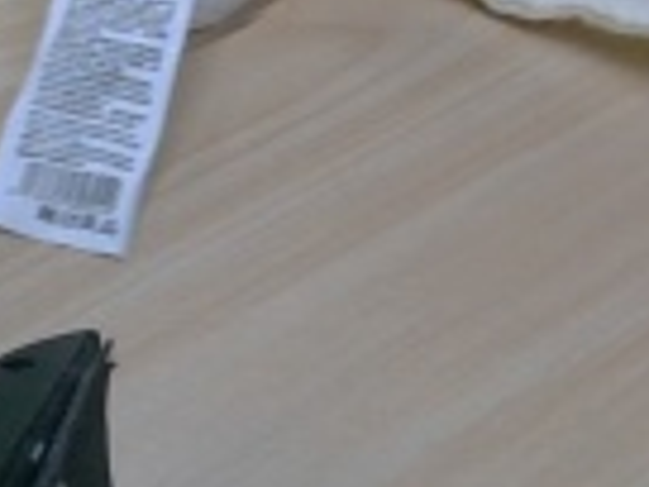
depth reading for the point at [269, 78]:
0.239 m.
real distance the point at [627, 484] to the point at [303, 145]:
0.097 m.
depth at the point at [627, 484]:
0.190 m.
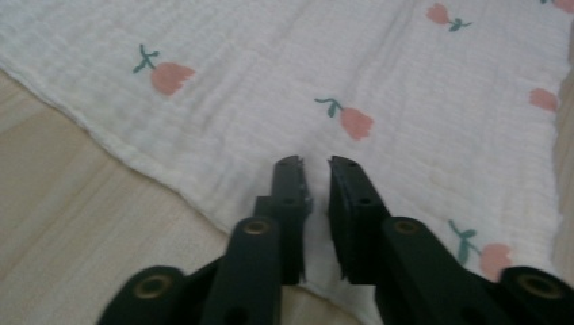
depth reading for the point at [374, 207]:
0.072 m.
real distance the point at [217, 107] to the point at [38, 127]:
0.070 m.
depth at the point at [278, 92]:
0.120 m.
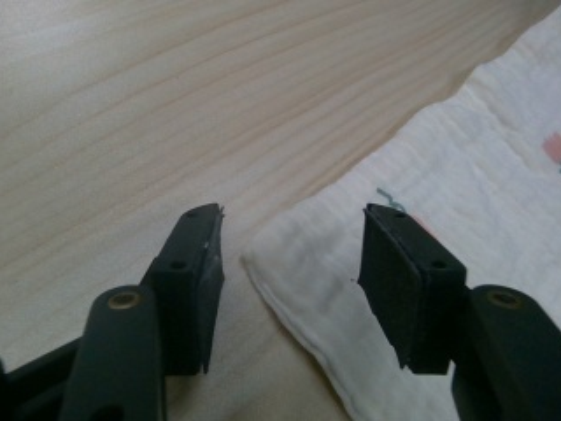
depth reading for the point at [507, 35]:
0.230 m.
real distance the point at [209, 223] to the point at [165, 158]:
0.045 m.
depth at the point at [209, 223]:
0.088 m.
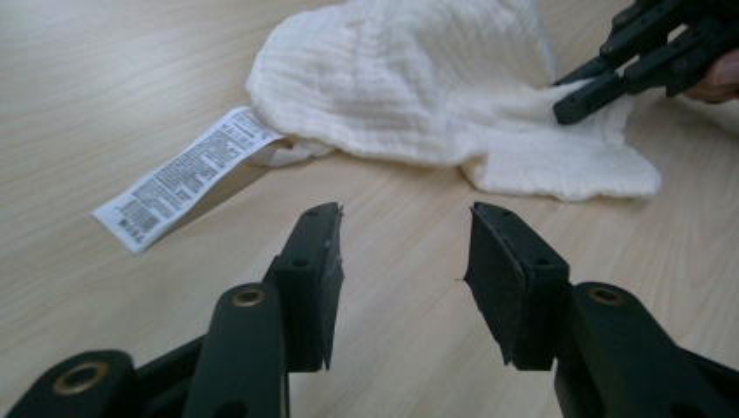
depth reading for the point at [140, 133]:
0.189 m.
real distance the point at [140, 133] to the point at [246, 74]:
0.073 m.
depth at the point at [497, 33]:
0.231 m.
